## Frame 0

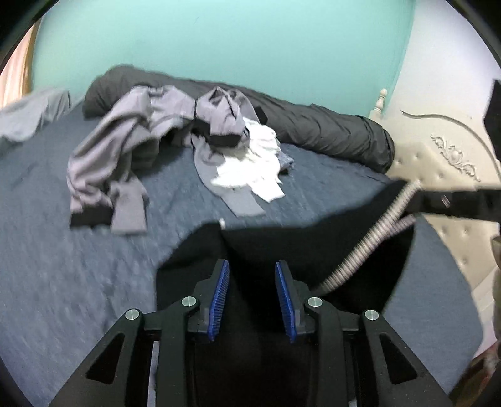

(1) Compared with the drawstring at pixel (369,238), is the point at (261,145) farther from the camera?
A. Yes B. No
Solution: A. Yes
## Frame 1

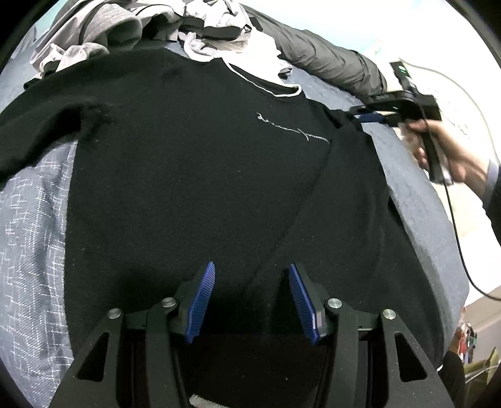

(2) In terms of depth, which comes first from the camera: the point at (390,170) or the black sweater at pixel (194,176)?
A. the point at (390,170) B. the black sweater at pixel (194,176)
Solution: B. the black sweater at pixel (194,176)
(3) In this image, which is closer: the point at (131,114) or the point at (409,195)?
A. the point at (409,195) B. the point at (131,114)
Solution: B. the point at (131,114)
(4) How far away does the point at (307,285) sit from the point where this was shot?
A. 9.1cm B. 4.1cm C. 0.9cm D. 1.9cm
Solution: A. 9.1cm
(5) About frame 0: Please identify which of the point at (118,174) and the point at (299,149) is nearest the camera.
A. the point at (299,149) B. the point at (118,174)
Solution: B. the point at (118,174)
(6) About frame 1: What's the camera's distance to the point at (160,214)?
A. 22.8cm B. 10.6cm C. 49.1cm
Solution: B. 10.6cm
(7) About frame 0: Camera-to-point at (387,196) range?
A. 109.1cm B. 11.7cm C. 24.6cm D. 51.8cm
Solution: B. 11.7cm
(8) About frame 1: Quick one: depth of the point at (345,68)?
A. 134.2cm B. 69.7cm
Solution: B. 69.7cm
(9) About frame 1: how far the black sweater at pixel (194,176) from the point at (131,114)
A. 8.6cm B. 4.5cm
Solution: A. 8.6cm
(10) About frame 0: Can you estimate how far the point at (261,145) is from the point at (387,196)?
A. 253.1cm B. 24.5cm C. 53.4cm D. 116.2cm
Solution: C. 53.4cm
